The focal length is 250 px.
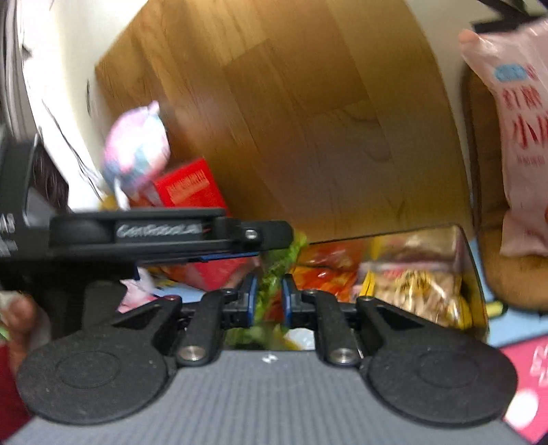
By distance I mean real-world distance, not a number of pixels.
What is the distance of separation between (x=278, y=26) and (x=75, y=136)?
76.5 centimetres

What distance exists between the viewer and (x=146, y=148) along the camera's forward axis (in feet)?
1.254

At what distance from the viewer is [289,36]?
0.846 ft

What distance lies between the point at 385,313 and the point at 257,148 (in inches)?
13.23

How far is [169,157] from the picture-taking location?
0.436 m

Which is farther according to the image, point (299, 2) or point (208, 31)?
point (208, 31)

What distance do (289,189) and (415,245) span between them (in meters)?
0.230

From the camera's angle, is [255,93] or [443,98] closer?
[443,98]

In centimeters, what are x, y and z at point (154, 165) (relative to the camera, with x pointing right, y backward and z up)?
(-19.4, -40.3, 9.2)

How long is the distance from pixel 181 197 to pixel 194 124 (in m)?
0.151

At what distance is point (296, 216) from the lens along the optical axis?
1.337ft

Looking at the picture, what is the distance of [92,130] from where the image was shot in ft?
2.062

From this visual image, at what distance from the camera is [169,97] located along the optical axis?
0.419 metres

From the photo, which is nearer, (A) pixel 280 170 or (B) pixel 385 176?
(B) pixel 385 176

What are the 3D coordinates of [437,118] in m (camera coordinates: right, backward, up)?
(0.195, -0.228, 0.116)

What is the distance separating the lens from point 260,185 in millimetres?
412

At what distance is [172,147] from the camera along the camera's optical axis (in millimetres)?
476

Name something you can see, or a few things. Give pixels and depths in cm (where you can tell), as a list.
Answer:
- plush toy (137,154): 37.2 cm
- black box (476,274)
- green packet (274,274)
